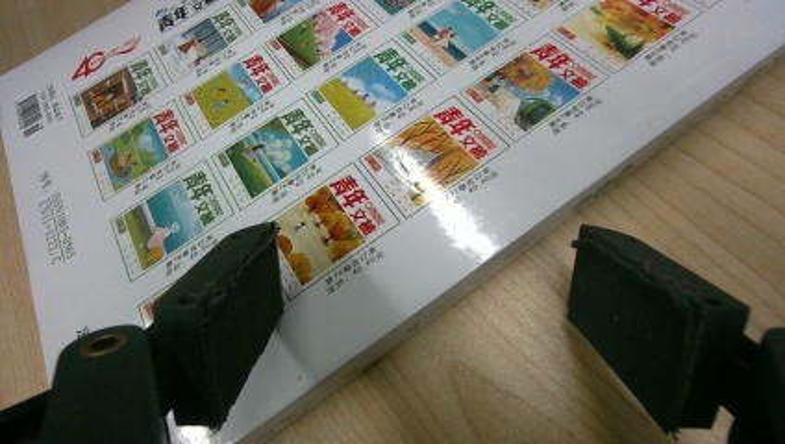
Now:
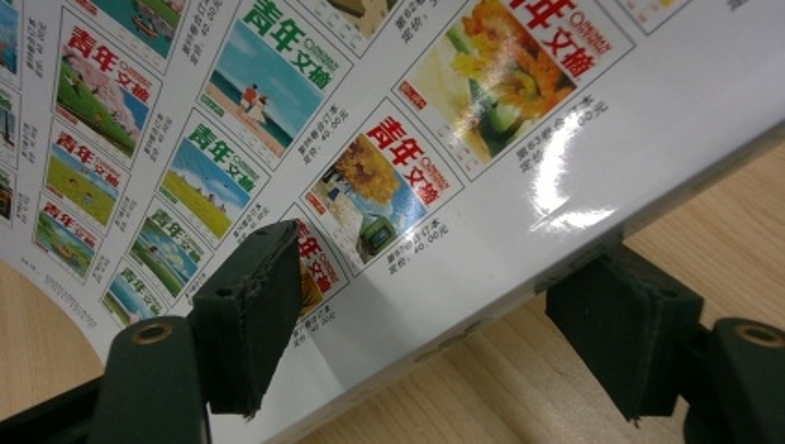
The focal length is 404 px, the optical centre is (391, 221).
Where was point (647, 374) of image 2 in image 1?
on the gripper
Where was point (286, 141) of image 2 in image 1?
moved
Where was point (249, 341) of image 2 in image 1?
on the gripper
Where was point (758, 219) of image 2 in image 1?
out of view
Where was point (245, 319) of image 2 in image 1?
on the gripper
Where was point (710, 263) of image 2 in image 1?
out of view
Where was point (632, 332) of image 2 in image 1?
on the gripper
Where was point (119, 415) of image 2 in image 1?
on the gripper
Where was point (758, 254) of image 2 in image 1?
out of view
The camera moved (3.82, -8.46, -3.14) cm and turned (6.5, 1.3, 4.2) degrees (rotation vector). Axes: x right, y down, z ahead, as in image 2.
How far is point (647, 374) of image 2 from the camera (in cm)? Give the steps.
Match in image 1: it moves with the camera, so can't triangulate
Depth ≈ 6.5 cm
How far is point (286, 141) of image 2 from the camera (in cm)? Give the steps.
Match in image 1: it moved, so can't triangulate
Depth ≈ 9.6 cm
